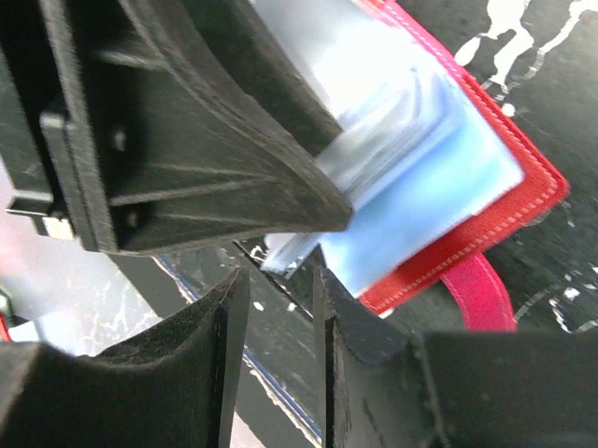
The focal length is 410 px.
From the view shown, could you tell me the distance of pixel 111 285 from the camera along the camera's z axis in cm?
38.1

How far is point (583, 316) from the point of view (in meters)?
0.151

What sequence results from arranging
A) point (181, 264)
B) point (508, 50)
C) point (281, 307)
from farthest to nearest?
point (181, 264) > point (281, 307) > point (508, 50)

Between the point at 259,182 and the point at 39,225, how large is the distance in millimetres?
63

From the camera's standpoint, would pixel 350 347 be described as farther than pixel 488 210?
No

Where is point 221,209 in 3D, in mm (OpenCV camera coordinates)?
(-25, -5, 134)

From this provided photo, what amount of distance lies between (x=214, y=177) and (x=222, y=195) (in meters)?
0.012

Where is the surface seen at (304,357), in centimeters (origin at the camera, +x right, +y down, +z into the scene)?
(0.3, 8.3, 24.9)

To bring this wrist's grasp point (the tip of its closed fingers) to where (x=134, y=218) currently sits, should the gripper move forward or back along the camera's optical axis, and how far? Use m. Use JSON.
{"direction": "back", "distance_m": 0.024}

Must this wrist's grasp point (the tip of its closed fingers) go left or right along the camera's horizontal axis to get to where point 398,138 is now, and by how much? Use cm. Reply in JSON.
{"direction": "right", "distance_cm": 4.2}

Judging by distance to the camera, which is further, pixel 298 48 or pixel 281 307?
pixel 281 307

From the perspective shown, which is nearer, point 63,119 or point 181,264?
point 63,119

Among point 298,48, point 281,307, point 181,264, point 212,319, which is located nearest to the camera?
point 212,319

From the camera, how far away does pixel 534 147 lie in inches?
5.73

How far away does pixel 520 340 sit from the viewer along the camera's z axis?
0.108 ft

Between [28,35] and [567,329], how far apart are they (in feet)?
0.637

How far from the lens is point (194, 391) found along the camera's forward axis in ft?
0.254

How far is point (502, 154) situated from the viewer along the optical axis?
142mm

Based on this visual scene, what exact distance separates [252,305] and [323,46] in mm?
165

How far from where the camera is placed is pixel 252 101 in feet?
0.364

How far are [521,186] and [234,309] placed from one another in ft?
0.364

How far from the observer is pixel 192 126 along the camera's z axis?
109 millimetres

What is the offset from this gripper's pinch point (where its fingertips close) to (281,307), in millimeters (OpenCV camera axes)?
(-3, 33, 102)

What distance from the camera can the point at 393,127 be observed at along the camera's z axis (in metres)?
0.141

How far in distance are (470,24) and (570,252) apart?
0.093 m

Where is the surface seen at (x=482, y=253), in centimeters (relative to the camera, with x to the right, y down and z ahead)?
(7.6, 1.2, 16.8)

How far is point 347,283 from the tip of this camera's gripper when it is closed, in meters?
0.040
